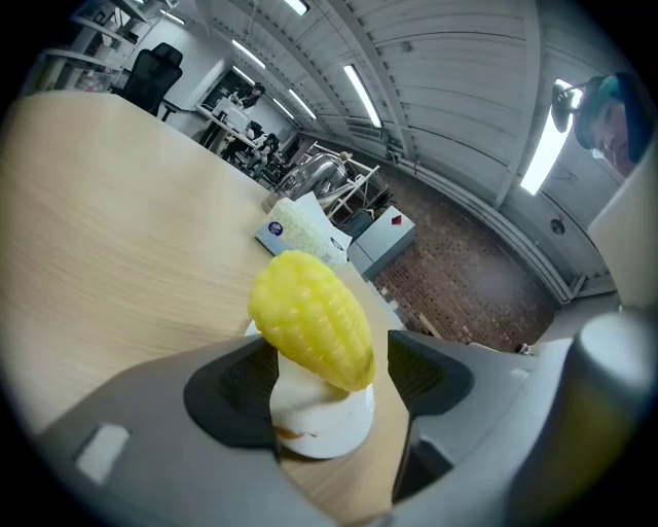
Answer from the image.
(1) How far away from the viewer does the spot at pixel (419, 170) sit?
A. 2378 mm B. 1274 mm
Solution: A
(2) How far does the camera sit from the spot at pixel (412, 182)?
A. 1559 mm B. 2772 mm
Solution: B
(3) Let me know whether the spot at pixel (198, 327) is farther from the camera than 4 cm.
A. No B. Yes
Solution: B
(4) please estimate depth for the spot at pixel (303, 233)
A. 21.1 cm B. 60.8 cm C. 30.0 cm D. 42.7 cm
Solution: A
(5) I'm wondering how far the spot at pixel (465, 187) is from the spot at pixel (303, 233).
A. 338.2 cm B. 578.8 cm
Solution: A
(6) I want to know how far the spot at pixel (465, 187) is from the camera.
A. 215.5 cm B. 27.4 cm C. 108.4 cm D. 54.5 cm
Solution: A
